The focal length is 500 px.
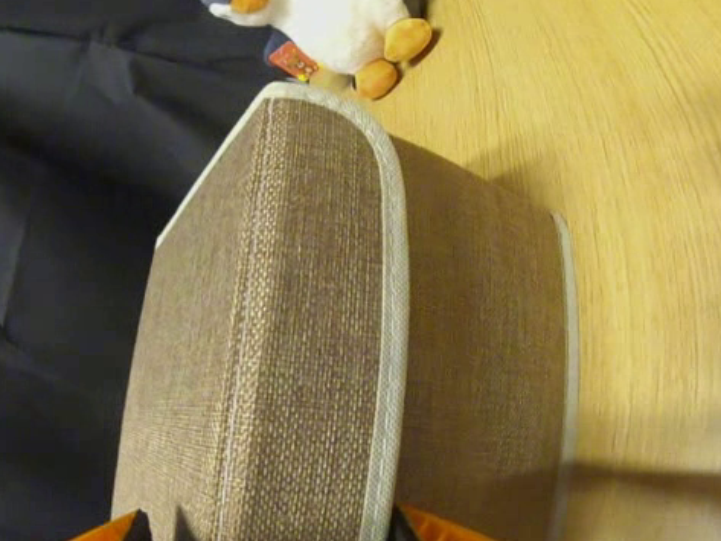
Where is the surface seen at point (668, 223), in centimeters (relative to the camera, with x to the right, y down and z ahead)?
(15.0, -2.9, 20.8)

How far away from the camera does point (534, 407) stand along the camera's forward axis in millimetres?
204

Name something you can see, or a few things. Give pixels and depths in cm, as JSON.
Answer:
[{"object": "plush penguin", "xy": [319, 8], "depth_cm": 39.5}]

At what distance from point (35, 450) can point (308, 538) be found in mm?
730

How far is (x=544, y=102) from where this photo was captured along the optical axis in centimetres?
29.6

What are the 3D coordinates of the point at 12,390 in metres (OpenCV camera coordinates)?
(-0.536, 0.210, 0.621)

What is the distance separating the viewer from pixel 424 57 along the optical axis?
1.408 ft

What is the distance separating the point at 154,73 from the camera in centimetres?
79.9

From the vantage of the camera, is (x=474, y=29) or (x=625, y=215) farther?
(x=474, y=29)

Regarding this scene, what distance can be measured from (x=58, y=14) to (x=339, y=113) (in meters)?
0.881

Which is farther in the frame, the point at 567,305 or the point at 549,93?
the point at 549,93

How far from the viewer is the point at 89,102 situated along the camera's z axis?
778 mm

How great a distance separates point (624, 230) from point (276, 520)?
21.8 centimetres

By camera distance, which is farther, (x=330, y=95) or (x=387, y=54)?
(x=387, y=54)

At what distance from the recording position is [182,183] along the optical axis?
881 mm

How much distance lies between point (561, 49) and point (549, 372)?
0.782 feet

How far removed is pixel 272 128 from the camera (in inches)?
6.22

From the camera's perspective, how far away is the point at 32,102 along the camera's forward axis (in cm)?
73.6
